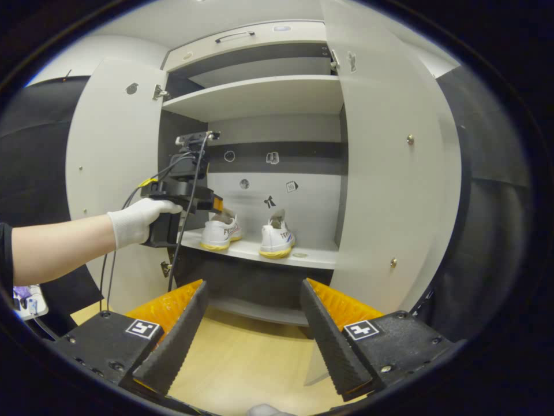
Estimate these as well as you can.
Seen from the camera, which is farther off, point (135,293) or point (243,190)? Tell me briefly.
Point (243,190) sits farther back.
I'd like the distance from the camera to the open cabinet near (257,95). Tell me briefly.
It's roughly 39.1 cm from the lens.
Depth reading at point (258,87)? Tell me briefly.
It's about 34.3 cm away.
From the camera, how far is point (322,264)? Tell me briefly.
Roughly 36.1 cm.
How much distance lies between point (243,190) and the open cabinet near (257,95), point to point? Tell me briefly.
It comes to 37.8 cm.
